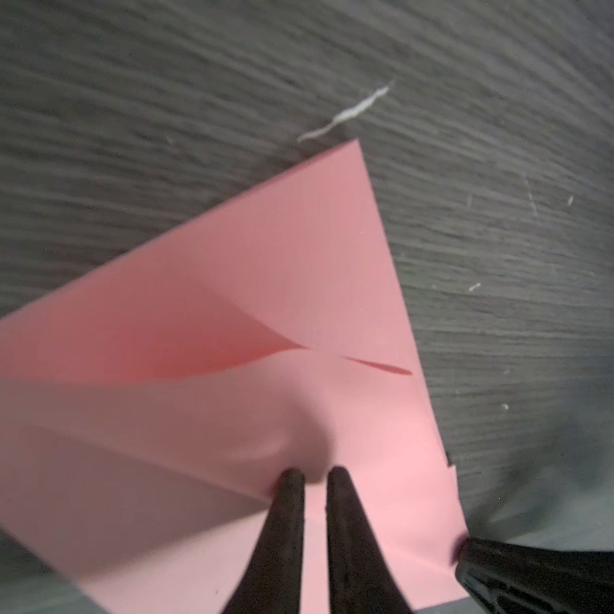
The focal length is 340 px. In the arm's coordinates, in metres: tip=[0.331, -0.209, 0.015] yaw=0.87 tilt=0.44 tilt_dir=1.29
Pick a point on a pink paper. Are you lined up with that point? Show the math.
Pink paper: pixel (234, 297)
Going straight down, the gripper lands at: (300, 477)
Gap right in the picture ≈ -0.016 m
Gap up in the picture ≈ 0.053 m
Picture right, in the arm's axes = (cos(yaw), sin(yaw)) = (cos(0.87), sin(0.87)) = (0.645, 0.764)
Picture up, in the arm's axes = (-sin(yaw), cos(yaw)) = (-0.764, 0.645)
Move = gap right · picture right + gap up · picture up = -0.016 · (0.645, 0.764) + 0.053 · (-0.764, 0.645) = (-0.051, 0.022) m
Goal = tip + move = (0.331, -0.209) + (-0.051, 0.022) = (0.280, -0.187) m
Distance to move = √((-0.051)² + 0.022²) = 0.056 m
Lined up (within 0.02 m)? 0.056 ≥ 0.02, so no
